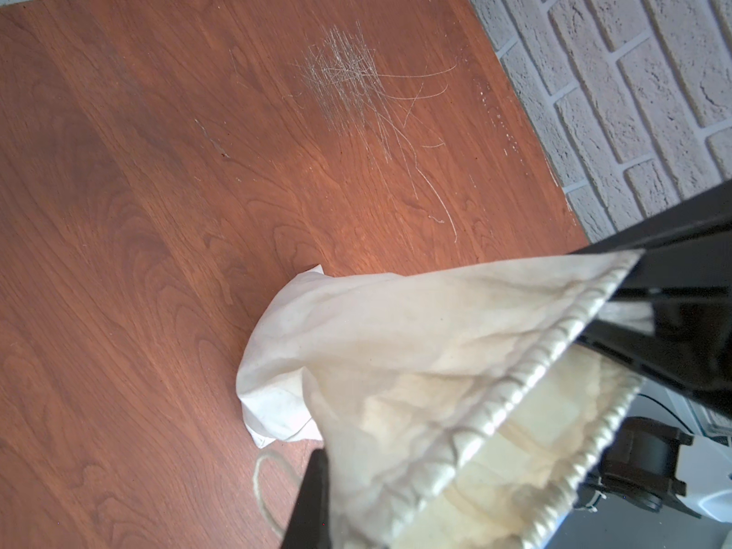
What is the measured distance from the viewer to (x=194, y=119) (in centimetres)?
33.5

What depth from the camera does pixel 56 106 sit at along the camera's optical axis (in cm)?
28.0

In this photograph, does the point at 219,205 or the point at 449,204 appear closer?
the point at 219,205

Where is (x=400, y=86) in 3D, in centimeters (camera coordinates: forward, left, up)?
(46.4, -4.6, 25.6)

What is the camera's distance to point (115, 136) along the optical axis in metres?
0.298

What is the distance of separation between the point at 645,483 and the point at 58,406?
23.28 inches

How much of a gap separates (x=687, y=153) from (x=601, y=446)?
551 mm

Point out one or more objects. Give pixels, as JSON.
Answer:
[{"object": "cord", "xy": [258, 480]}]

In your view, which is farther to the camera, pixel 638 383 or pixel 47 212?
pixel 47 212

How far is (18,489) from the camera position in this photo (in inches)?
8.95

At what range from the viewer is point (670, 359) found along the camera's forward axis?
10.9cm

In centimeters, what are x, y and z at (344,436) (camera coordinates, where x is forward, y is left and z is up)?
(9.2, 0.7, -4.6)

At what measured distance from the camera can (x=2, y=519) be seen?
0.220 meters

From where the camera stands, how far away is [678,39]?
1.445 ft

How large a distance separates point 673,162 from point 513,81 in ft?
0.897

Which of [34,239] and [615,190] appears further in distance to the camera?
[615,190]

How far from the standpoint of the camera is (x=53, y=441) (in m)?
0.242

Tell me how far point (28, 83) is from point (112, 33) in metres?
0.096
